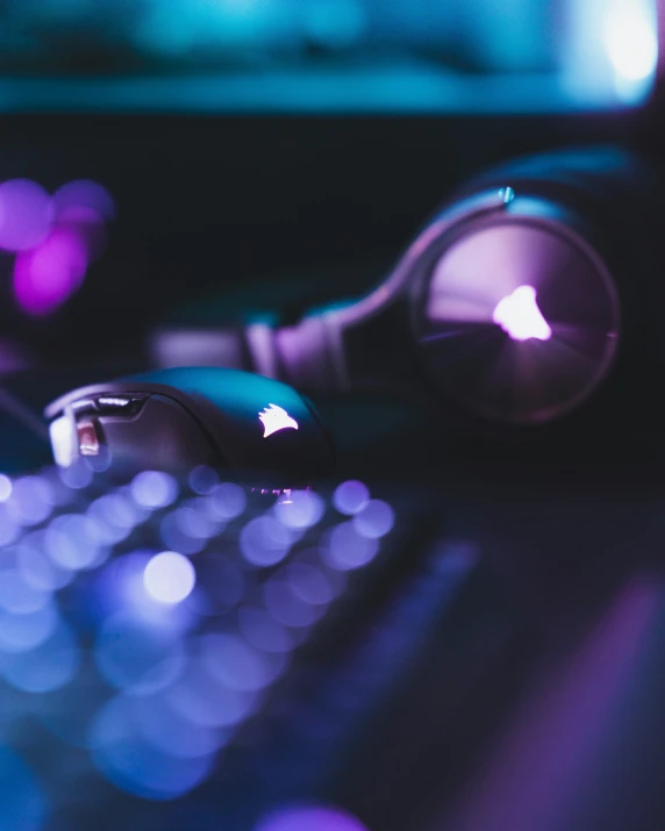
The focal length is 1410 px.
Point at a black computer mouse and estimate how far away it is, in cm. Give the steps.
Location: (193, 425)
Edges: (44, 414), (328, 435)
Size in pixels = sqrt((328 - 44)^2 + (435 - 414)^2) = 285 px
Actual size ≈ 10.5 cm
Distance from the camera = focal length * actual size / size in pixels = 1410 * 10.5 / 285 = 51.9 cm
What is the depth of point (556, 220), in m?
0.59
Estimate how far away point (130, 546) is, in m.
0.43
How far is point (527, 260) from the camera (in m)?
0.60
